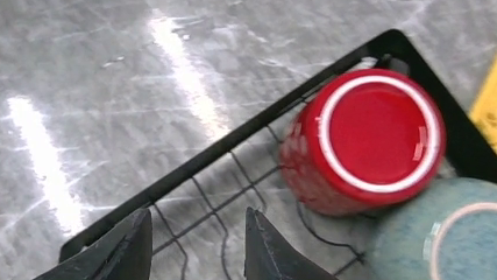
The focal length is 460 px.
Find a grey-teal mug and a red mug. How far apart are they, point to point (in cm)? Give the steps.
Grey-teal mug: at (466, 254), depth ≈ 25.4 cm
Red mug: at (369, 137), depth ≈ 26.6 cm
Gap across the image ≈ 8.3 cm
Depth gap = 26.6 − 25.4 = 1.2 cm
Distance = √(gap across the image² + depth gap²) = √(8.3² + 1.2²) = 8.4 cm
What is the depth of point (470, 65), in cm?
39.1
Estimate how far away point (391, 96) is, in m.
0.27
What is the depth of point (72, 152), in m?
0.38
